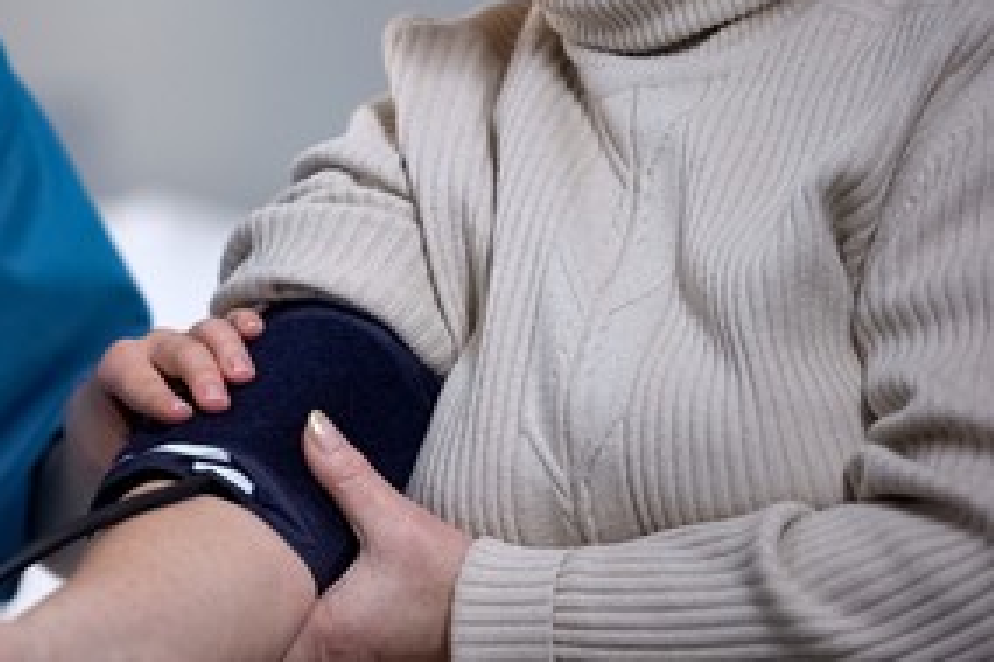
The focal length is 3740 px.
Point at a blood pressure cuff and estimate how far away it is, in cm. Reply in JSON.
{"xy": [278, 429], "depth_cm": 171.0}
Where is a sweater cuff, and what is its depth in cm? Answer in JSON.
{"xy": [505, 639], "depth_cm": 163.5}
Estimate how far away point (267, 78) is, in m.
2.53
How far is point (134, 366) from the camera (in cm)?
178.0
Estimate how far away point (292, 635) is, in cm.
165.6
